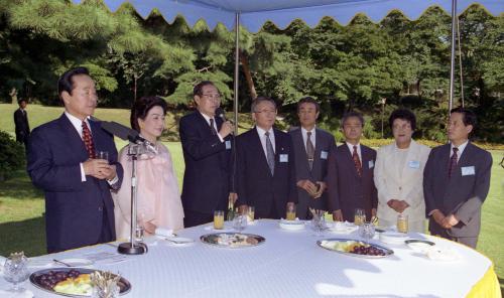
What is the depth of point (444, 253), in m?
2.49
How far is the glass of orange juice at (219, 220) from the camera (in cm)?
301.2
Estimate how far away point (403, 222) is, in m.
3.06
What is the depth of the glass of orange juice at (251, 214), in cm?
320.3
